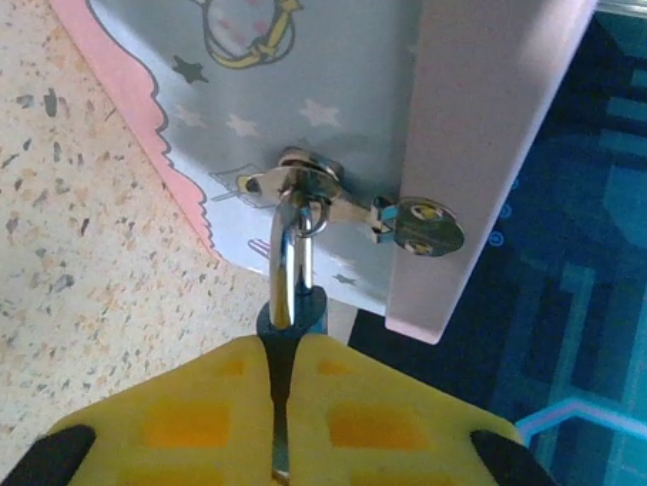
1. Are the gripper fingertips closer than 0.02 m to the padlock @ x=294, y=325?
Yes.
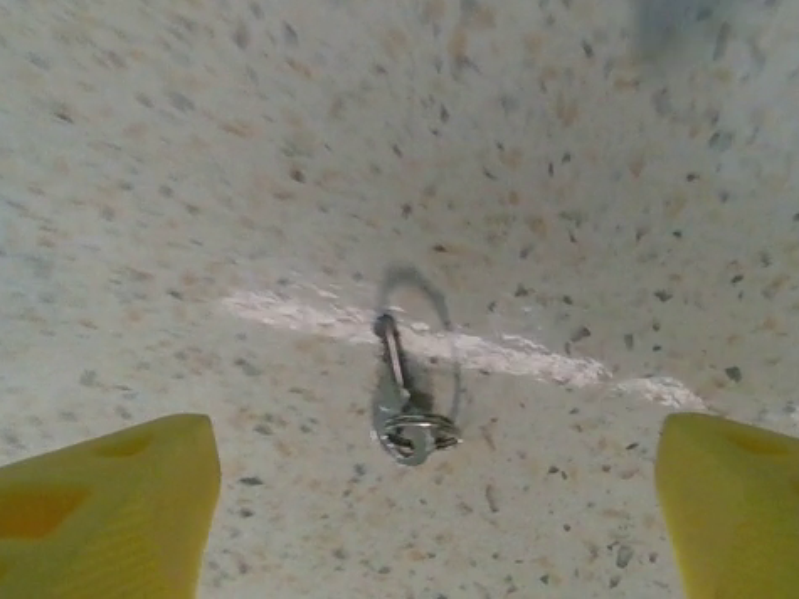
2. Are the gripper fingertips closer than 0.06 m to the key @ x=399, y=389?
Yes.
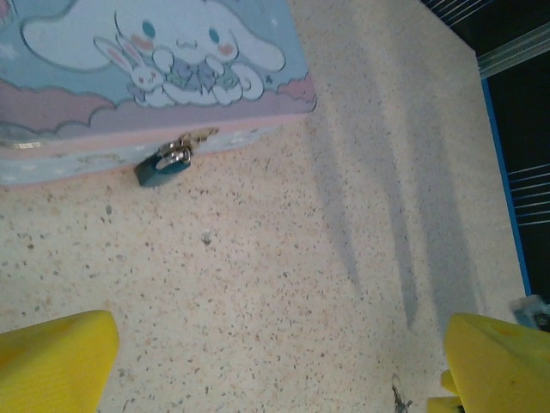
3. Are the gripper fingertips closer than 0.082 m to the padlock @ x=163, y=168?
No.
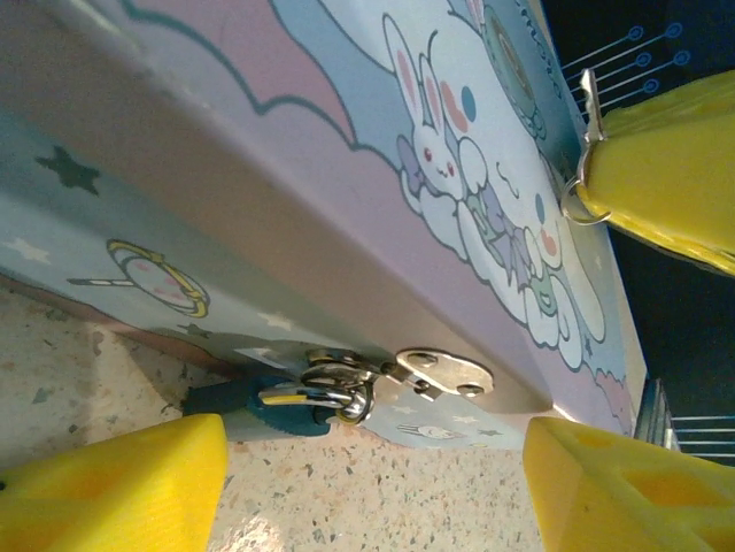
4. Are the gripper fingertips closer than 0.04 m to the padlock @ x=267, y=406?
Yes.
